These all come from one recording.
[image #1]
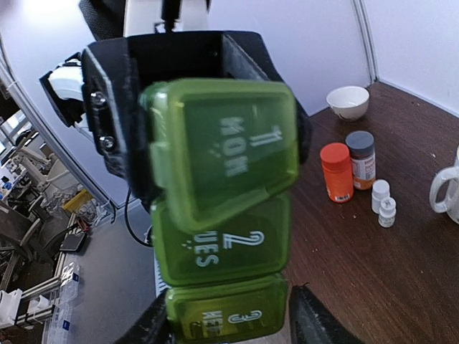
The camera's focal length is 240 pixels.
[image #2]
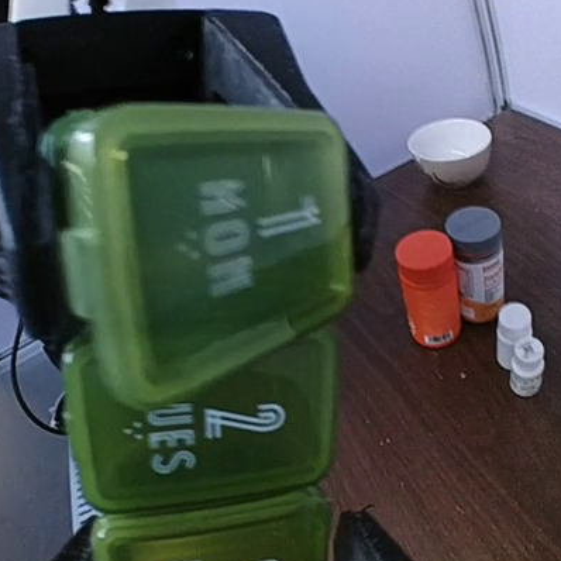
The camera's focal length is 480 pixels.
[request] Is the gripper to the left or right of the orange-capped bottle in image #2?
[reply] left
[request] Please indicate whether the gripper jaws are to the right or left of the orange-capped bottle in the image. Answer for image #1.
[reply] left
